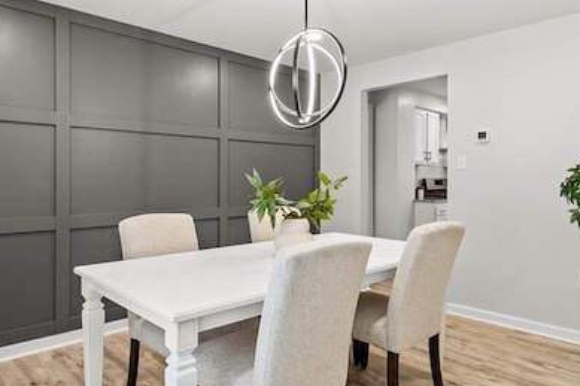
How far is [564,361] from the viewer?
9.28 ft

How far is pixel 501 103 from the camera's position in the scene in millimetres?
3431

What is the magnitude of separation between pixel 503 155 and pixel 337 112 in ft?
5.78

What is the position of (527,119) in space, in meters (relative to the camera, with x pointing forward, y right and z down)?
(3.31, 1.76, -0.55)

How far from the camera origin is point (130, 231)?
233cm

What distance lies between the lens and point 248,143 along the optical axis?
409 cm

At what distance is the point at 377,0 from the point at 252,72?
161 centimetres

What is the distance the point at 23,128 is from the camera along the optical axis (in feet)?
8.97

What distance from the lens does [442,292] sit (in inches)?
86.8

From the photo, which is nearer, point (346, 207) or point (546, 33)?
point (546, 33)

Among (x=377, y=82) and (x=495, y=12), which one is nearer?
(x=495, y=12)

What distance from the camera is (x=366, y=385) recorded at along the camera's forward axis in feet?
8.16

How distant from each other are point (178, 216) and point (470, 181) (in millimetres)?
2382

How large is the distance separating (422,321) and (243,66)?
284 centimetres

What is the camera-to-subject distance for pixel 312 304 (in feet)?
4.78

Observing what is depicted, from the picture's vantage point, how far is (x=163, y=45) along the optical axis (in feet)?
11.3

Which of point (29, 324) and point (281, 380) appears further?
point (29, 324)

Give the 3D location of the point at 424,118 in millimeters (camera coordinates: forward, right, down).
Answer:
(5690, 1718, -970)

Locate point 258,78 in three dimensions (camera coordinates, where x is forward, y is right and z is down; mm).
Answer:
(4195, -309, -1114)

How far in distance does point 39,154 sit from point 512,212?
3399 mm

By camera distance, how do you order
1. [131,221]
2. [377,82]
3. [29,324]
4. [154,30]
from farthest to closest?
[377,82]
[154,30]
[29,324]
[131,221]

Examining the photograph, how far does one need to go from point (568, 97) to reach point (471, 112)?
679 mm

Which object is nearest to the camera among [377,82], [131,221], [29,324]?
[131,221]
